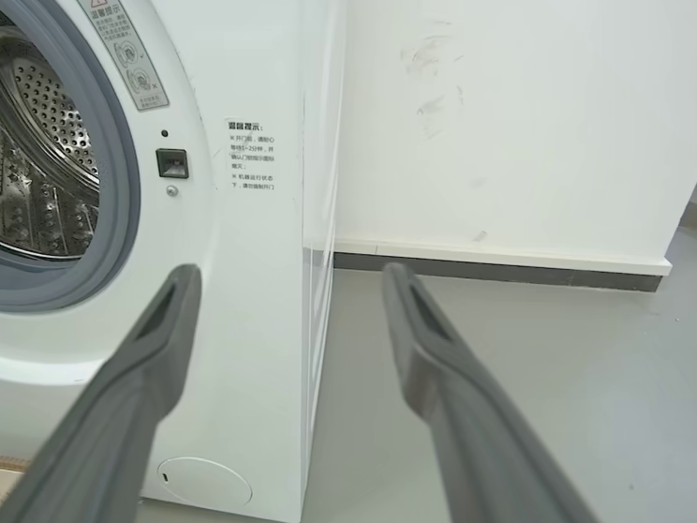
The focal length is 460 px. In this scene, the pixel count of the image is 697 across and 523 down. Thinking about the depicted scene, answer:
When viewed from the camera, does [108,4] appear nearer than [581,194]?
Yes

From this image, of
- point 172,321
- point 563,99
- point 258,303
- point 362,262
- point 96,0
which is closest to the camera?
point 172,321

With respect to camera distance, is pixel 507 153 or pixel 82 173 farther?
pixel 507 153

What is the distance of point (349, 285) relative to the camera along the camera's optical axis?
1039mm

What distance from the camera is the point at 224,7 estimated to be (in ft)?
0.83

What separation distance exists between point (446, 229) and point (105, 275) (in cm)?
75.5

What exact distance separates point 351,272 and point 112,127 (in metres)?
0.79

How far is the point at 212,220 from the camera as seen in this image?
335mm

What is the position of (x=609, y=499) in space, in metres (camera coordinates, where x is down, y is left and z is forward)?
(0.321, -0.350, 0.664)

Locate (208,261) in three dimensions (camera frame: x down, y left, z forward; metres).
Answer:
(0.000, 0.110, 0.352)

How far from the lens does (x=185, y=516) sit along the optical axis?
0.58m

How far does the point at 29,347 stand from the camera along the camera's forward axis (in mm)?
449

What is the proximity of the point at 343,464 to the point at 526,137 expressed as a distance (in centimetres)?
65.6

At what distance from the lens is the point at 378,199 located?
98.4 cm

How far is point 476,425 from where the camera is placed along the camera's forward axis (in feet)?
0.26

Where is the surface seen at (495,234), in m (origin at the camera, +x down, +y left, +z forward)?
(-0.056, -0.300, 1.004)

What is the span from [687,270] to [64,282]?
1.27m

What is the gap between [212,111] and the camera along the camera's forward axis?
0.28 meters

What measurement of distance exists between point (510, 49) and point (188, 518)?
0.88 m

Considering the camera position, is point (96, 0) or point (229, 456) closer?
point (96, 0)

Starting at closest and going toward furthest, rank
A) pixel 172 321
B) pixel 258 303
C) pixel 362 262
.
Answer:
pixel 172 321 → pixel 258 303 → pixel 362 262

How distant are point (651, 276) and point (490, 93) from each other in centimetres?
52.9

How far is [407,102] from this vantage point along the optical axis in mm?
871
